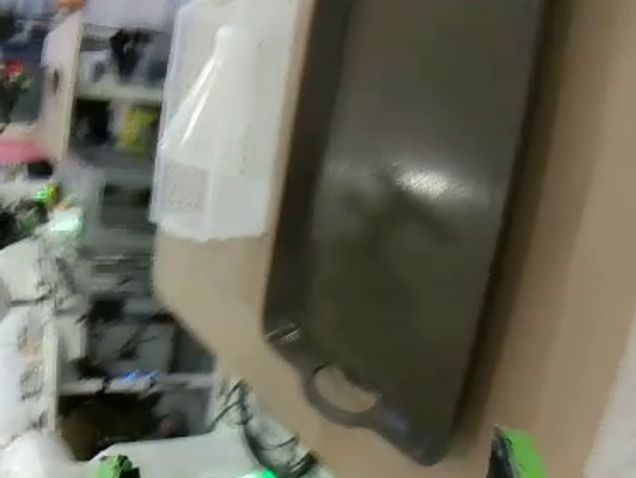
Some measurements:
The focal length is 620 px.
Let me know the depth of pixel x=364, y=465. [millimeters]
508 millimeters
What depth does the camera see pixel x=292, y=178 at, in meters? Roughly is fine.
0.60 meters
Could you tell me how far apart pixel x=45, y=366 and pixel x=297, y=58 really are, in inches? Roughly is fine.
90 inches
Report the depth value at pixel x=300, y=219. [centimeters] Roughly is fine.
61 centimeters
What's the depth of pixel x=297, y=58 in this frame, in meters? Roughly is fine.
0.65 meters
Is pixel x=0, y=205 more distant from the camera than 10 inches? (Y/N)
Y
